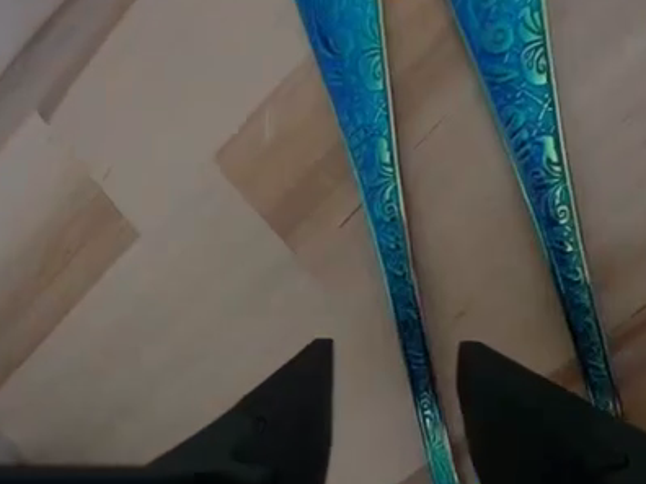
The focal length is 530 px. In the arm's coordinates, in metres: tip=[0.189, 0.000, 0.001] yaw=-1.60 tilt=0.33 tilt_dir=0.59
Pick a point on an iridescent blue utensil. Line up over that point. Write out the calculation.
Iridescent blue utensil: pixel (511, 83)
Spot straight below the gripper: (410, 351)
Gap right in the image ≈ 0.021 m
Gap up in the image ≈ 0.060 m
Image right, in the arm's axes = (cos(yaw), sin(yaw)) = (cos(-1.60), sin(-1.60)) = (-0.029, -1.000)
Image up, in the arm's axes = (-sin(yaw), cos(yaw)) = (1.000, -0.029)
Move = gap right × image right + gap up × image up = 0.021 × (-0.029, -1.000) + 0.060 × (1.000, -0.029) = (0.059, -0.023) m
Target = tip + move = (0.189, 0.000) + (0.059, -0.023) = (0.248, -0.023) m
Length of the move = √(0.059² + (-0.023)²) = 0.063 m
Lined up before the move (within 0.02 m)? 0.063 ≥ 0.02, so no
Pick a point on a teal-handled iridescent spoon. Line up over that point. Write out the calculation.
Teal-handled iridescent spoon: pixel (353, 12)
Spot straight below the gripper: (410, 351)
Gap right in the image ≈ -0.012 m
Gap up in the image ≈ 0.077 m
Image right, in the arm's axes = (cos(yaw), sin(yaw)) = (cos(-1.60), sin(-1.60)) = (-0.029, -1.000)
Image up, in the arm's axes = (-sin(yaw), cos(yaw)) = (1.000, -0.029)
Move = gap right × image right + gap up × image up = -0.012 × (-0.029, -1.000) + 0.077 × (1.000, -0.029) = (0.077, 0.010) m
Target = tip + move = (0.189, 0.000) + (0.077, 0.010) = (0.266, 0.010) m
Length of the move = √(0.077² + 0.010²) = 0.078 m
Lined up before the move (within 0.02 m)? 0.078 ≥ 0.02, so no
